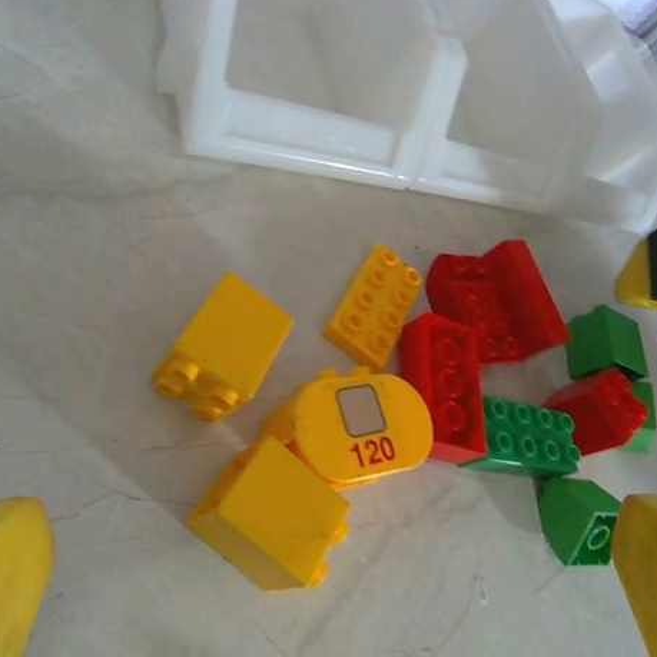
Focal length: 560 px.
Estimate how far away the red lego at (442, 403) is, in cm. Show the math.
Actual size ≈ 6.8 cm
Edges: (434, 313), (448, 461)
Size in pixels = √((448 − 434)² + (461 − 313)²) = 149 px
Distance = focal length × actual size ÷ size in pixels = 560 × 6.8 ÷ 149 = 25.6 cm
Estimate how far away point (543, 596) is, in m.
0.259
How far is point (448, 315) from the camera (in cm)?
29.3
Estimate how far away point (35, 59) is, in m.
0.242
